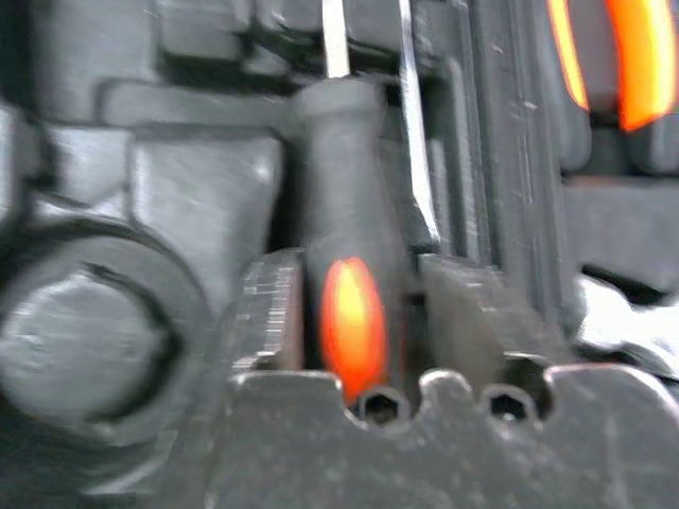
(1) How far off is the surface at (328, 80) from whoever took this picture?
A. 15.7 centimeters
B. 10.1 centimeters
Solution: B
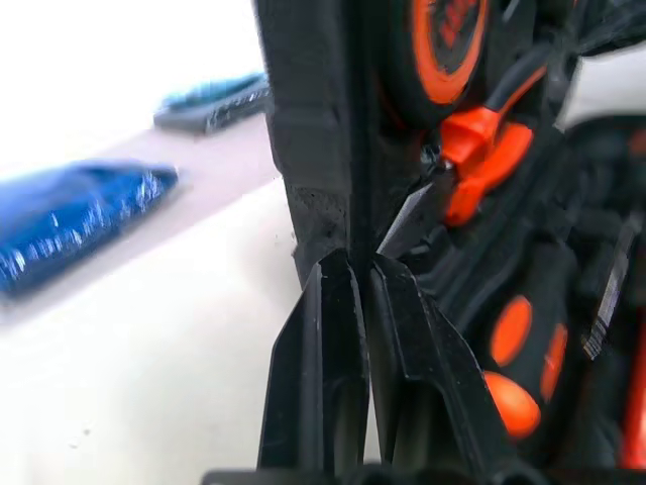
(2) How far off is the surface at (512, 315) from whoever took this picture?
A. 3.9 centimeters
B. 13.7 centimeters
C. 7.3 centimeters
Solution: B
